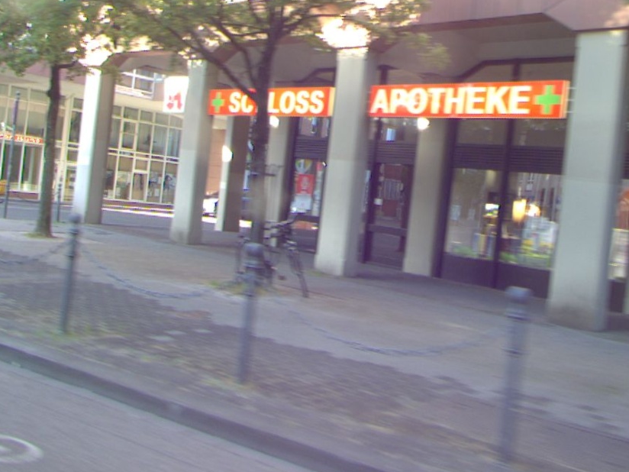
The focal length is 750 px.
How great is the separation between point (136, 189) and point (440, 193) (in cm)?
2892

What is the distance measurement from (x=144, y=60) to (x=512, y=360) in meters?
16.4

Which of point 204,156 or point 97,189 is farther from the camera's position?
point 97,189

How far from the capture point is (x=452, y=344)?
27.6ft

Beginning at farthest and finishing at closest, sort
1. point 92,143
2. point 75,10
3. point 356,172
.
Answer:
point 92,143
point 356,172
point 75,10

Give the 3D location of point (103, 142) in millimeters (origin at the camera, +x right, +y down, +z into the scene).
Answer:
(-5836, -2513, 21136)

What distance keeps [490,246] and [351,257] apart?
324 cm

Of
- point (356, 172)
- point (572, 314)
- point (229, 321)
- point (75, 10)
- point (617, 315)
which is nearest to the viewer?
point (229, 321)

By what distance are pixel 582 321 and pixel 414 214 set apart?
20.1ft

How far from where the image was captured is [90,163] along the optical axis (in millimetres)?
21004

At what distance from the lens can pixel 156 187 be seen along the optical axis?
42.7 metres

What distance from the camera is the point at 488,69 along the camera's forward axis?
1605 cm

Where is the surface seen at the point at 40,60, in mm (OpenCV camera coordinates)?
(-4628, -2853, 12877)

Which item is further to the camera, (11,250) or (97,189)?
(97,189)

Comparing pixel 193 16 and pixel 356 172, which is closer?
pixel 193 16

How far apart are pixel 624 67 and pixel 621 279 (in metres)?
4.39

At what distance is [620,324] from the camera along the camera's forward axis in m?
11.8

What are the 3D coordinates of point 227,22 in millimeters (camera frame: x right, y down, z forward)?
(-1259, -2982, 10902)

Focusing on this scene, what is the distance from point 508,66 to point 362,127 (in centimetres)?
351

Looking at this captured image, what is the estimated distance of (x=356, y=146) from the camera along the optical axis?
14.0 metres

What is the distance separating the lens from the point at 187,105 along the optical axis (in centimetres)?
1784

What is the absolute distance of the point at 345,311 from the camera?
10.0m

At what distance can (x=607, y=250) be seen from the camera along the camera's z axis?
34.6ft
